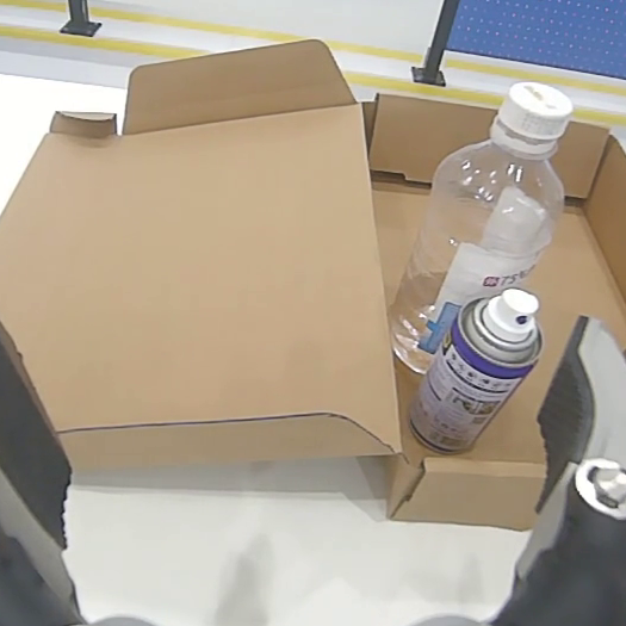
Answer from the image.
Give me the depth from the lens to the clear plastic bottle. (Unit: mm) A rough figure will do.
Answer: 273
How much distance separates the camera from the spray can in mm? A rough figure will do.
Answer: 265
